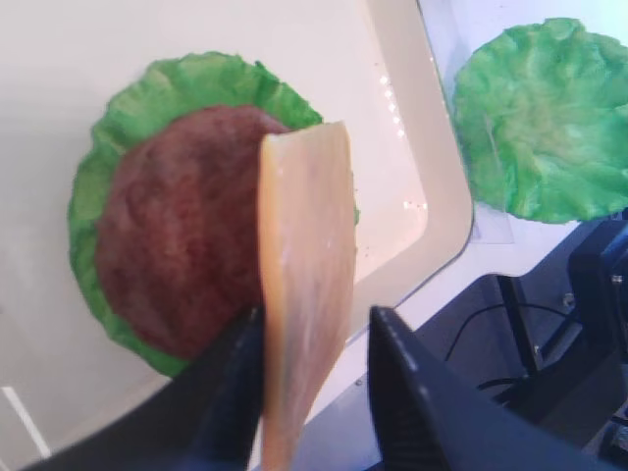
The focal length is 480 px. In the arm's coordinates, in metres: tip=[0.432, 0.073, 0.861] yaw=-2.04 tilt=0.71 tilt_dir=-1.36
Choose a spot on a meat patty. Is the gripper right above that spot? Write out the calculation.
Meat patty: at (178, 266)
Spot straight below the gripper: (243, 305)
Error right in the picture: about -0.023 m
Error up in the picture: about 0.014 m
Picture right, in the arm's axes = (cos(yaw), sin(yaw)) = (cos(-2.04), sin(-2.04)) = (-0.452, -0.892)
Picture up, in the arm's axes = (-sin(yaw), cos(yaw)) = (0.892, -0.452)
Move = error right * picture right + error up * picture up = -0.023 * (-0.452, -0.892) + 0.014 * (0.892, -0.452) = (0.023, 0.014) m
Target = tip + move = (0.432, 0.073) + (0.023, 0.014) = (0.455, 0.087) m
Length of the move = sqrt(0.023^2 + 0.014^2) = 0.027 m
Lined up (within 0.02 m)? 0.027 >= 0.02, so no
